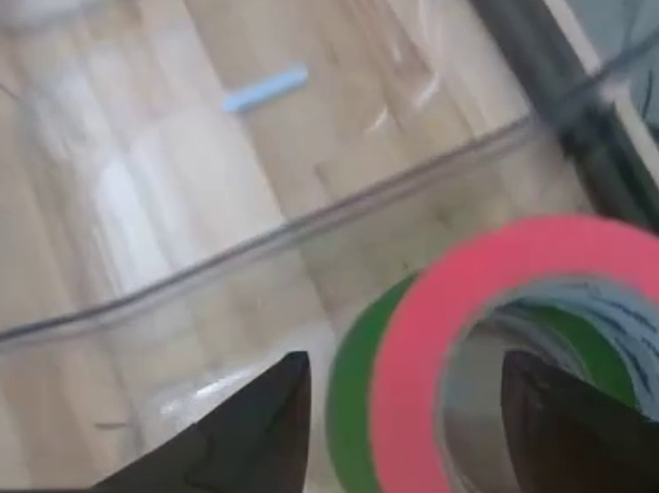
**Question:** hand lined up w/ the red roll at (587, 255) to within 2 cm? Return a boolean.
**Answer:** false

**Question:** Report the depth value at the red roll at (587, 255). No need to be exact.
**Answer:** Roughly 17 cm from the viewpoint.

